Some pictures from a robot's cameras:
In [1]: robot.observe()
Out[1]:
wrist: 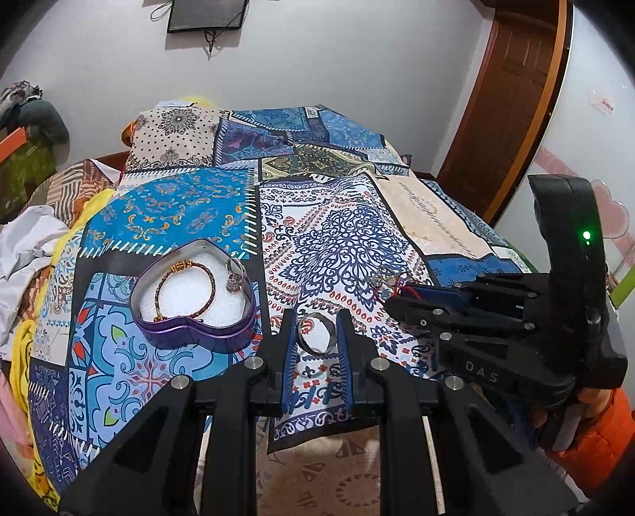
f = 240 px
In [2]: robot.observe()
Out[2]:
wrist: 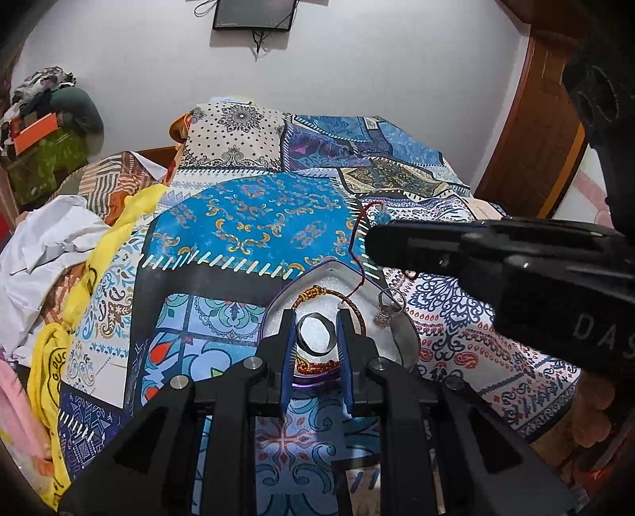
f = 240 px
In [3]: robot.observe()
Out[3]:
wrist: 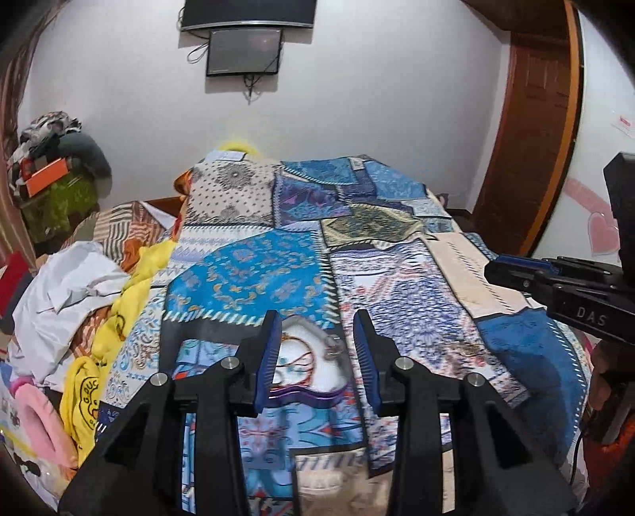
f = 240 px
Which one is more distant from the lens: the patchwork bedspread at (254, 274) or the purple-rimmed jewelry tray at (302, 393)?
patchwork bedspread
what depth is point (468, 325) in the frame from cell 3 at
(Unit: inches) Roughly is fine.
10
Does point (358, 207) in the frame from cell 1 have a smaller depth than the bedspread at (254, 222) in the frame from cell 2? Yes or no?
No.
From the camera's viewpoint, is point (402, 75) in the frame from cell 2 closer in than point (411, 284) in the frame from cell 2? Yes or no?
No.
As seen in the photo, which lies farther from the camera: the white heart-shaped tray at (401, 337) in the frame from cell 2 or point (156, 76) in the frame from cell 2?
point (156, 76) in the frame from cell 2
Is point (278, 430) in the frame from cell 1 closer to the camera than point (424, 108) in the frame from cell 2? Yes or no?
Yes.
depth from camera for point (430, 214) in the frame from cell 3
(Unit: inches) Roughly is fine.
26
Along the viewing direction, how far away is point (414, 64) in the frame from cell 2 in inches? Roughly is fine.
44
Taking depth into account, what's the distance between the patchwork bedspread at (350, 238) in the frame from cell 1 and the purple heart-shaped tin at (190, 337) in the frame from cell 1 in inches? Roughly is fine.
6
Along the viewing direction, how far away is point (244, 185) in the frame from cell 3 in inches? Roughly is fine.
23
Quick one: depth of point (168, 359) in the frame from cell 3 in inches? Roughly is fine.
9
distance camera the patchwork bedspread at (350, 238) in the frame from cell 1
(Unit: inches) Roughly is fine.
9
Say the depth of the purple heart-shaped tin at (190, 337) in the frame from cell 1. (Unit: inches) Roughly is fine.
6
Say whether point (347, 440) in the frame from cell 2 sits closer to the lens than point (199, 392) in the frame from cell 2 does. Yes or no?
No.
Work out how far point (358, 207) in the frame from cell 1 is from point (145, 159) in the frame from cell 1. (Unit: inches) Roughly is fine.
20
